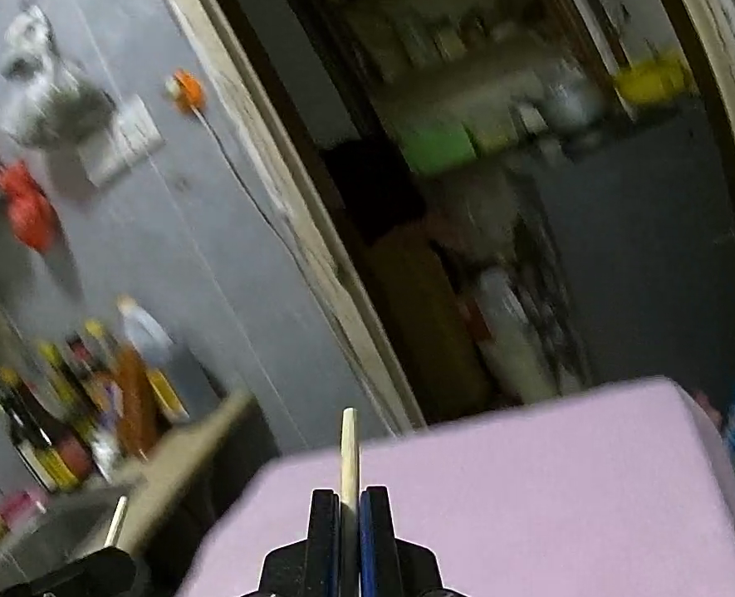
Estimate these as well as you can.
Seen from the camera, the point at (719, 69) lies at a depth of 563 mm.
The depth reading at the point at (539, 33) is 1688 mm.
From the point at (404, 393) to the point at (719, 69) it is 753 mm.
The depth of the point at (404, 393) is 872 mm.
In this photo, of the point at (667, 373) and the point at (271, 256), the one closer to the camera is the point at (271, 256).
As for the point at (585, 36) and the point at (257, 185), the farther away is the point at (585, 36).
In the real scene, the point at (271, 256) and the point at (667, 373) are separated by 934 mm, point to point.
